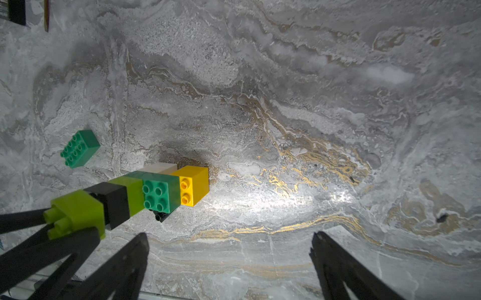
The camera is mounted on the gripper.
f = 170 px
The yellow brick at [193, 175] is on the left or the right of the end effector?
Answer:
left
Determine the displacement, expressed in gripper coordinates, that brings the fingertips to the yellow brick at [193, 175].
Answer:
left: 4.7 cm / down: 2.4 cm / forward: 9.3 cm
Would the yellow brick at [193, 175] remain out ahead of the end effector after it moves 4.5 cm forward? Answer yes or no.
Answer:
yes
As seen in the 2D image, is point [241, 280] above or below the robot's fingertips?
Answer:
below
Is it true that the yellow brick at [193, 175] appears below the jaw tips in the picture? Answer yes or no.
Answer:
no
